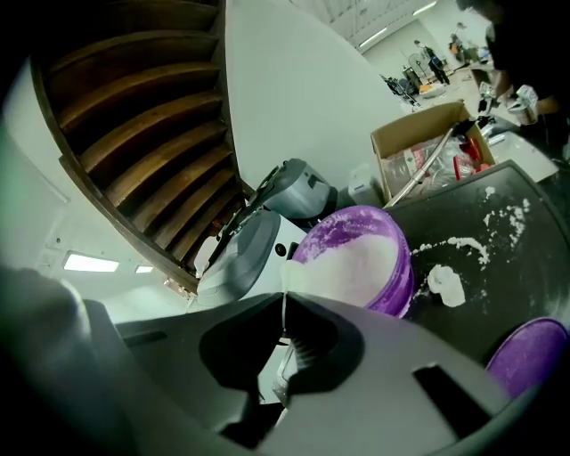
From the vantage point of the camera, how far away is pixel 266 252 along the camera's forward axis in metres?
0.47

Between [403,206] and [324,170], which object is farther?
[324,170]

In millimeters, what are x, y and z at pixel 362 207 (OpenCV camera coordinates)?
(111, -25, 175)

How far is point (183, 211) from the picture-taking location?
3.613 feet

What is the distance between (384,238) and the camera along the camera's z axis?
17.5cm

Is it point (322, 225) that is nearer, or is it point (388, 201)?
point (322, 225)

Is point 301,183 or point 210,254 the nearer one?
point 210,254

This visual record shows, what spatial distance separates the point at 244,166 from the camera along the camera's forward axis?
4.871 ft

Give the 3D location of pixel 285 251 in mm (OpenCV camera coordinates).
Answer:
(3, 102, 524)

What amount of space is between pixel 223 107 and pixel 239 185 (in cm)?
97.8

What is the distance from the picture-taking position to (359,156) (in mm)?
957

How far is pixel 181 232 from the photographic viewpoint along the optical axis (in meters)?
1.15

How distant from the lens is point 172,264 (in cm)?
110.1

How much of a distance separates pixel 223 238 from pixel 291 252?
279 millimetres

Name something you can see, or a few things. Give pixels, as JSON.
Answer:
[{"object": "tub", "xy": [396, 277]}]

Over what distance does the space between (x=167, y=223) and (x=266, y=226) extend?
108.4 cm

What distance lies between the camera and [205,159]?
3.637 feet

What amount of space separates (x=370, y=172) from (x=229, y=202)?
162.4 centimetres
